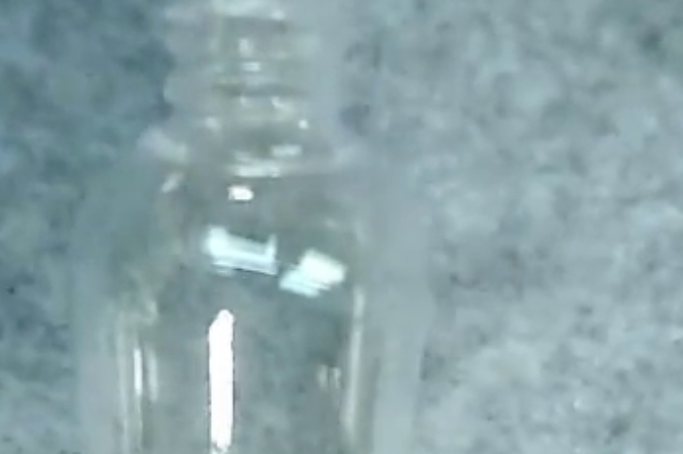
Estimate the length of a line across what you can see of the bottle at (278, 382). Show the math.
True size ~ 4.8 cm
Edge pixels: (81, 382), (417, 382)
Size in pixels = 417 - 81 = 336 px
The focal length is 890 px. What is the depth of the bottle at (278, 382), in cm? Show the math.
Depth = focal length * true size / size in pixels = 890 * 4.8 / 336 = 12.7 cm
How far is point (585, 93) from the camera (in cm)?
11.0
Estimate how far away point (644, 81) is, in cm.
10.9
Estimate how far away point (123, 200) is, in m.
0.12
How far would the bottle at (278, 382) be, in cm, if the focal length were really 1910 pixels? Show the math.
Depth = focal length * true size / size in pixels = 1910 * 4.8 / 336 = 27.3 cm
